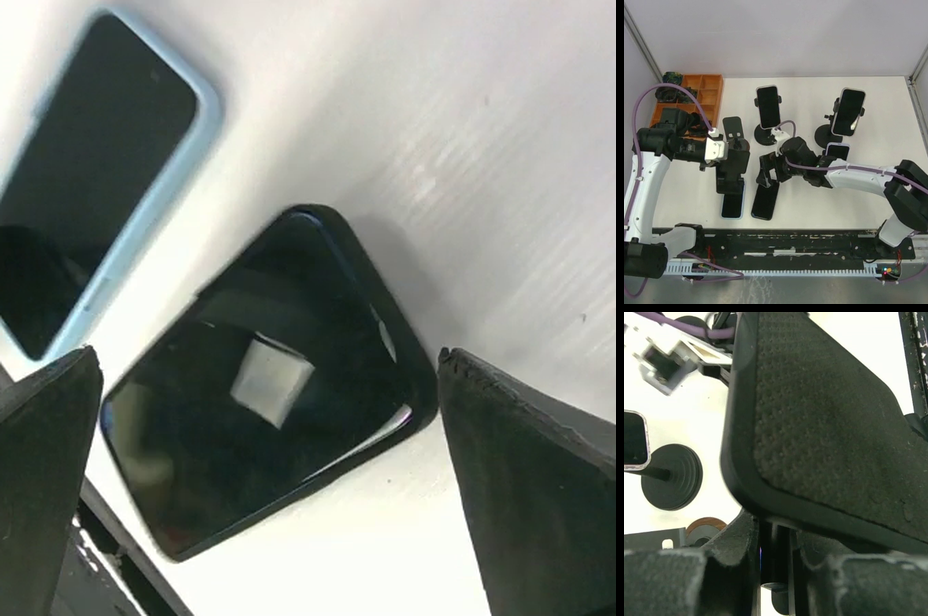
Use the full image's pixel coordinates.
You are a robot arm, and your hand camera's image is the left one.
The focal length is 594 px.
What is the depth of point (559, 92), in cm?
16.9
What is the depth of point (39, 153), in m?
0.26
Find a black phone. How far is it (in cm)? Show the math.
Pixel: (230, 442)
Edges: (199, 294), (315, 491)
Size in pixels = √((315 - 199)² + (491 - 294)²) = 229 px
Physical size ≈ 8.1 cm
Distance = focal length × physical size / size in pixels = 594 × 8.1 / 229 = 21.0 cm
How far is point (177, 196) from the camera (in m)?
0.23
